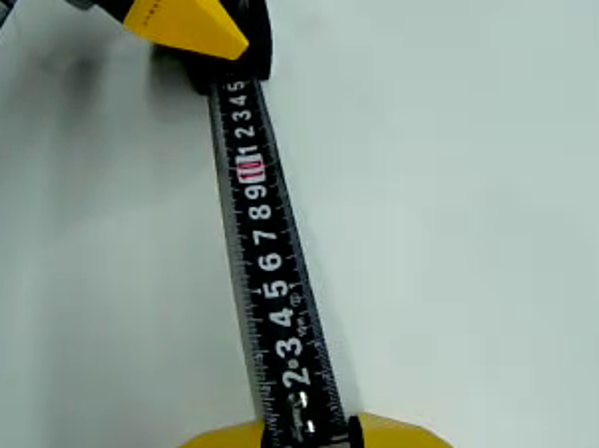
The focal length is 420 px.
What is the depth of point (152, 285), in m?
0.149
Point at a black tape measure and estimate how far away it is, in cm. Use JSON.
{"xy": [289, 357], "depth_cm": 12.0}
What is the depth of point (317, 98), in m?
0.187
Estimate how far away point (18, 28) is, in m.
0.252
